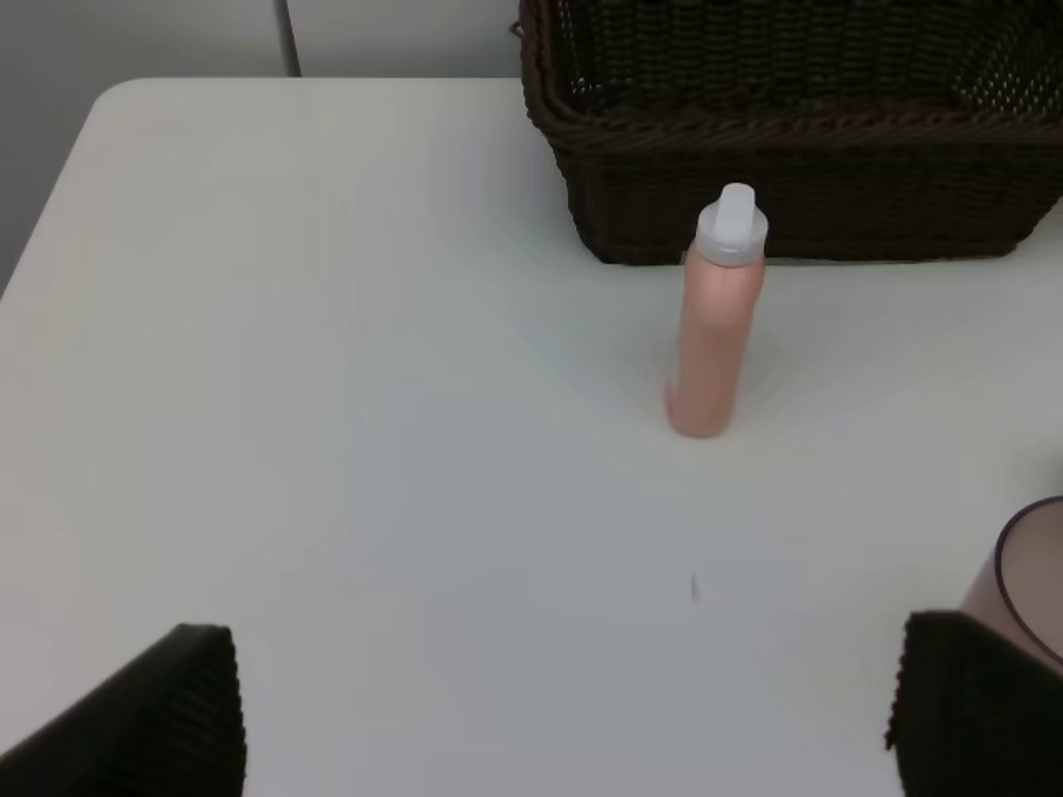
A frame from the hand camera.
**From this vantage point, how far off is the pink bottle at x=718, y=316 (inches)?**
16.0 in

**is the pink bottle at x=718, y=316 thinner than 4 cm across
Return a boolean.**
true

